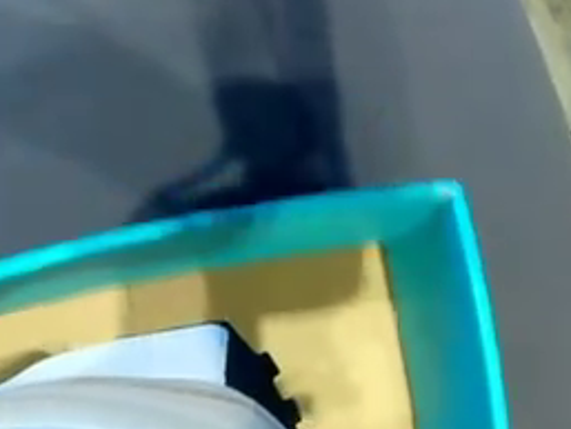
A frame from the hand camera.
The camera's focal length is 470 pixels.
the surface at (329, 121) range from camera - 403 mm.
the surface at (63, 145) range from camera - 378 mm.
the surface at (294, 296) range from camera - 364 mm.
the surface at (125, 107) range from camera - 390 mm.
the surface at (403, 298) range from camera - 349 mm.
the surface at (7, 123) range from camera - 379 mm.
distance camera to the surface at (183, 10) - 418 mm.
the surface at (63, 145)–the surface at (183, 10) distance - 167 mm.
